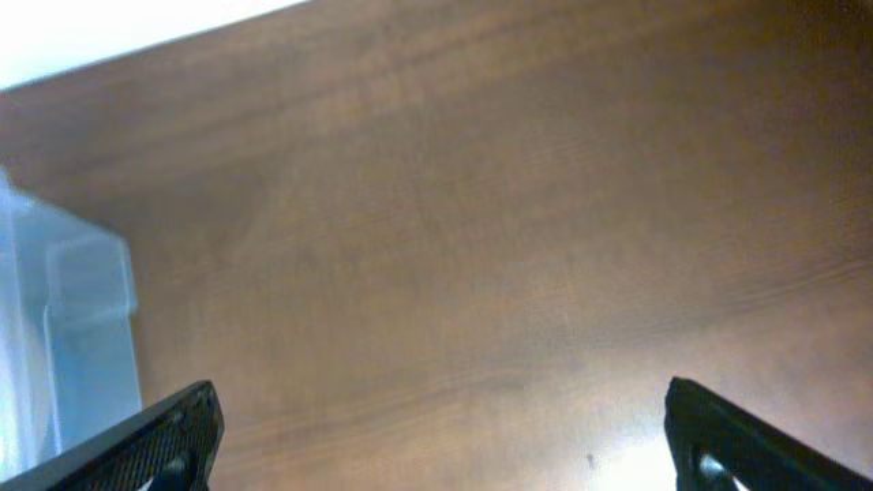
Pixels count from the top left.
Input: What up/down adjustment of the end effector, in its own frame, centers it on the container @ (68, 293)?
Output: Shift 5.2 inches down.
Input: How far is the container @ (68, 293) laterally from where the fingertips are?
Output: Just about 12.9 inches left.
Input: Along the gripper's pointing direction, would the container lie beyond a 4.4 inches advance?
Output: Yep
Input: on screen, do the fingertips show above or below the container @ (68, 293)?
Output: In the image, the fingertips are below the container @ (68, 293).
